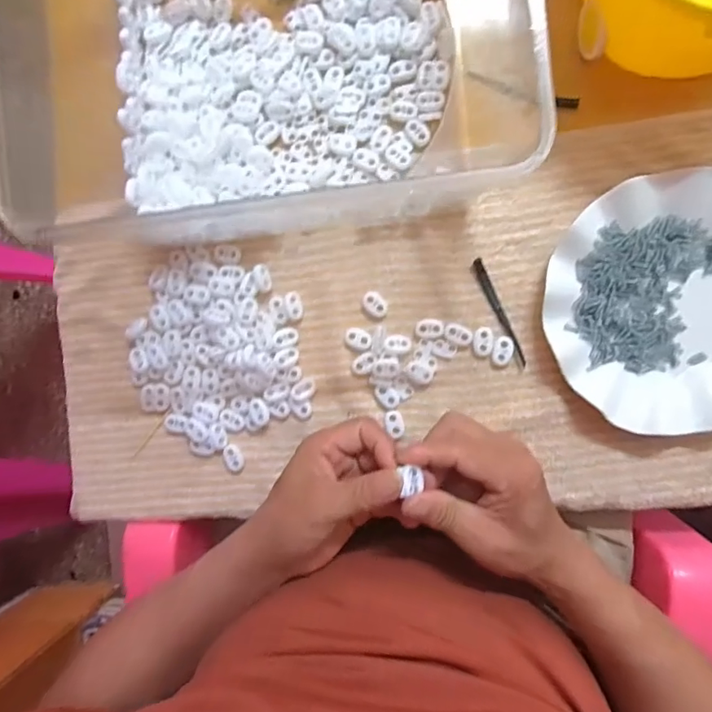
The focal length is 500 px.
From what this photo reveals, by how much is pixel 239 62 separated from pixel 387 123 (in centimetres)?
12.9

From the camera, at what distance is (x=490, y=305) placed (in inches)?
15.25

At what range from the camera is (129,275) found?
42.5 cm

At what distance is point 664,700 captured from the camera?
333 millimetres

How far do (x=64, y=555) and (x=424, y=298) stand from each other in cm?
94.6

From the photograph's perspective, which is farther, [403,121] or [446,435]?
[403,121]

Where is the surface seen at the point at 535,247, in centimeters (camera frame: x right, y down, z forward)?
(13.8, -8.4, 38.2)

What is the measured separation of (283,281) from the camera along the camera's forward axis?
16.13 inches

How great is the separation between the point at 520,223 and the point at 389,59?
16.5 centimetres

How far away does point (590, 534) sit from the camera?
16.36 inches

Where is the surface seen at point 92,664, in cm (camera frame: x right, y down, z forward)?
(-20.6, 24.2, 38.8)

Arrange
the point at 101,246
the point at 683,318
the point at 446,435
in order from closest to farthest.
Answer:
the point at 446,435
the point at 683,318
the point at 101,246

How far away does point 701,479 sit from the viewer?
1.237ft

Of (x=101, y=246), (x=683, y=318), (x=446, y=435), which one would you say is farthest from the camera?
(x=101, y=246)

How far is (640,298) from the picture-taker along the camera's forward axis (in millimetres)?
370

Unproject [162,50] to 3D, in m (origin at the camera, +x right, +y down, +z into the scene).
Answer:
(-0.156, -0.246, 0.400)

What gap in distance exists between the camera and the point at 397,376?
393 mm

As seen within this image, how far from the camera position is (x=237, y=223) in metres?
0.394

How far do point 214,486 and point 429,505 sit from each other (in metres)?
0.196

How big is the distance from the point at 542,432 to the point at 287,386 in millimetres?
204

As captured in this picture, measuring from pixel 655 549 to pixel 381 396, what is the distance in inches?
10.19

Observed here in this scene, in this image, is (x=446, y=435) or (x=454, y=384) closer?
(x=446, y=435)
